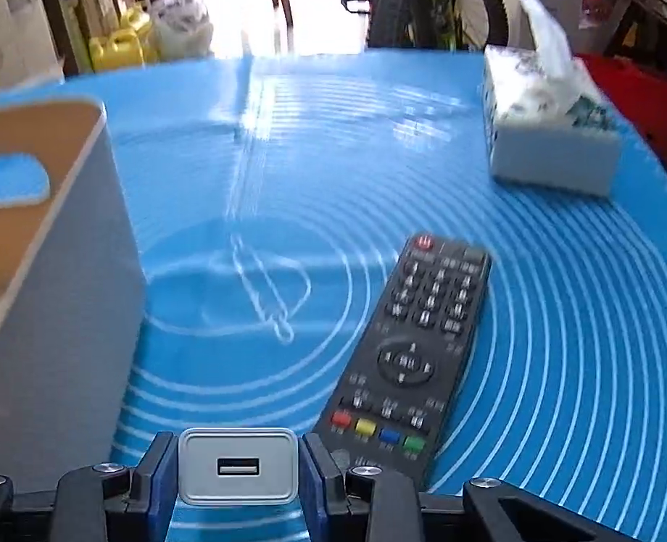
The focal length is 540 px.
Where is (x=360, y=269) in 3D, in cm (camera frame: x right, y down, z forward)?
(1.5, -0.1, 30.7)

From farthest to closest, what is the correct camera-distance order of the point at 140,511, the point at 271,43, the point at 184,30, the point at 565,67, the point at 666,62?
the point at 271,43
the point at 184,30
the point at 666,62
the point at 565,67
the point at 140,511

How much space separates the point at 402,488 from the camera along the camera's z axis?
0.090m

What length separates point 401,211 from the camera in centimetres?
34.5

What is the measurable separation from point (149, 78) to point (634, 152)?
1.540ft

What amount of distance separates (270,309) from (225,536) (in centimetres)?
12.5

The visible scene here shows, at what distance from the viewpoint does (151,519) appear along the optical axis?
86 mm

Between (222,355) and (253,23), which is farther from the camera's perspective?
(253,23)

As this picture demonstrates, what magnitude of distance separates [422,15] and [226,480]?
820 mm

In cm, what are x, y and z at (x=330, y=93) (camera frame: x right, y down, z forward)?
(0.2, -15.9, 47.0)

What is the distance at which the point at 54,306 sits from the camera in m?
0.162

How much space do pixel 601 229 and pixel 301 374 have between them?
224 mm

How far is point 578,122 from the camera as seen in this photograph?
0.327 meters

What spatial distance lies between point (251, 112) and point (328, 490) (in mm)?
399

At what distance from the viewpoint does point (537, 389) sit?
0.247 m

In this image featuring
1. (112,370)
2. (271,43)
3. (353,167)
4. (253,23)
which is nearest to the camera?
(112,370)

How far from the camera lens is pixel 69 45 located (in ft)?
3.745

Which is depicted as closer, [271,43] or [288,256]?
[288,256]

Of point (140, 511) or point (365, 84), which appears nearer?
point (140, 511)

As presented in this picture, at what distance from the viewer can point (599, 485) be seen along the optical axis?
20.9 cm

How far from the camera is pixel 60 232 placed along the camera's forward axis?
0.165 m

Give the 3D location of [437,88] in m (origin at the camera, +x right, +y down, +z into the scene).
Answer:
(0.099, -0.167, 0.475)

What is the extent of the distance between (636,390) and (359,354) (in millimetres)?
148
